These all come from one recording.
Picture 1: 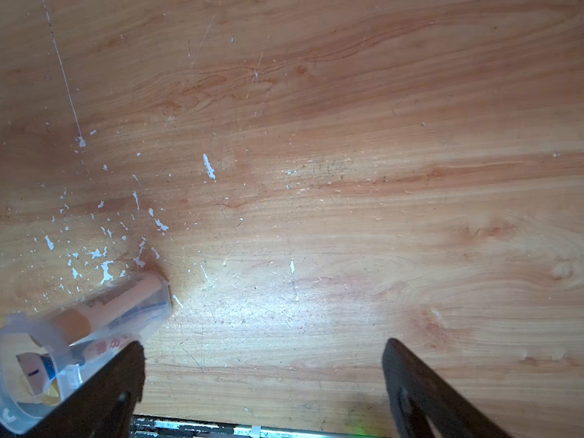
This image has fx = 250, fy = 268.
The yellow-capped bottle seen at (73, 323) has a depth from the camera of 0.18 m.
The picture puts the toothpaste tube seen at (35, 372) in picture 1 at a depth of 0.15 m.
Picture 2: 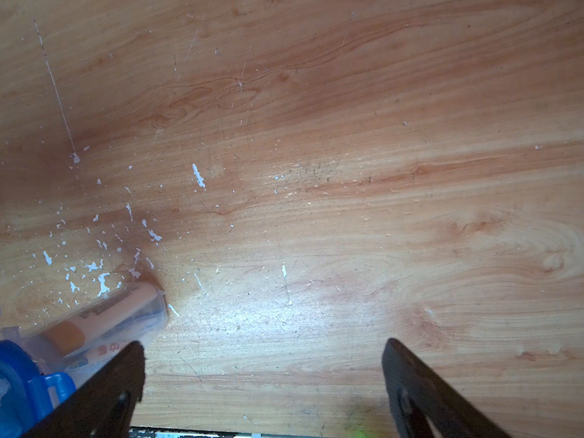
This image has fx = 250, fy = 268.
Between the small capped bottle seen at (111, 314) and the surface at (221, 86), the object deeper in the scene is the surface at (221, 86).
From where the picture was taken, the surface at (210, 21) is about 0.25 m away.
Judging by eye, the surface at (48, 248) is 0.30 m from the camera.
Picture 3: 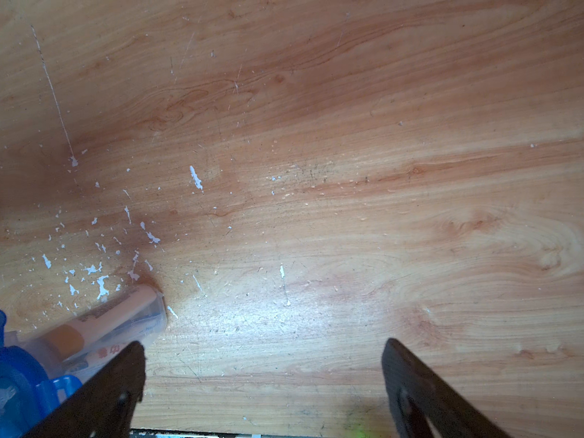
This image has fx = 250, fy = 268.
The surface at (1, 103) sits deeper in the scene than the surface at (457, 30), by 0.06 m.
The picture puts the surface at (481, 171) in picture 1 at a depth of 0.24 m.
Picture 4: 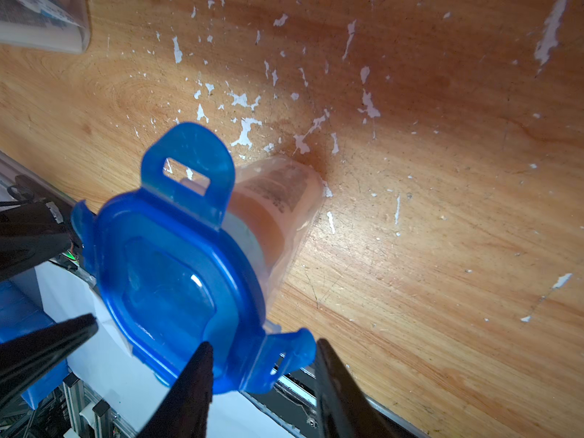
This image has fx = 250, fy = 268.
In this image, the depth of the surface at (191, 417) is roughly 0.07 m.
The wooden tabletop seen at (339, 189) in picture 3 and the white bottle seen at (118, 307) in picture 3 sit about 0.25 m from each other.
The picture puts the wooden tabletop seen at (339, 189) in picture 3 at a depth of 0.26 m.
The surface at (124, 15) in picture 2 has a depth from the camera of 0.26 m.
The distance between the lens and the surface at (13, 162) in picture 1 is 0.29 m.
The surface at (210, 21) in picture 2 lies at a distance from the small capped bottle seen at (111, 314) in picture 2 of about 0.30 m.
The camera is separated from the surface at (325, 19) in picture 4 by 0.17 m.
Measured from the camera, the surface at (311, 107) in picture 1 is 0.25 m away.
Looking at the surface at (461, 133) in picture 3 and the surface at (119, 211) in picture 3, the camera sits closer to the surface at (461, 133) in picture 3.
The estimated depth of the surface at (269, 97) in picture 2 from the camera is 0.25 m.
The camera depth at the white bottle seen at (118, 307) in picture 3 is 0.24 m.
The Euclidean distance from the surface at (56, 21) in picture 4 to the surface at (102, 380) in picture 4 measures 0.64 m.
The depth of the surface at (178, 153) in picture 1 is 0.27 m.
